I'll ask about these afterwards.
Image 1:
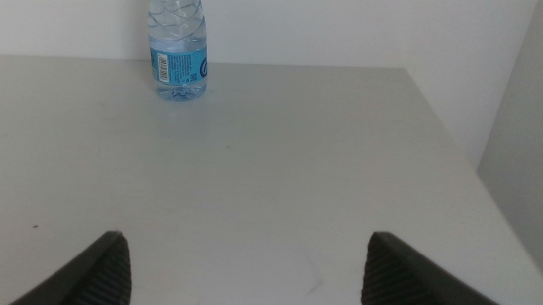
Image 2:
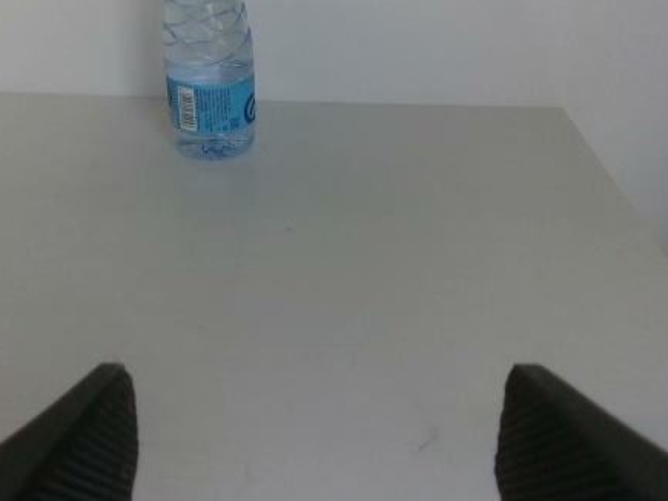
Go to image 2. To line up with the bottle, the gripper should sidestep left.
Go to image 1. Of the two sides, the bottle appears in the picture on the left.
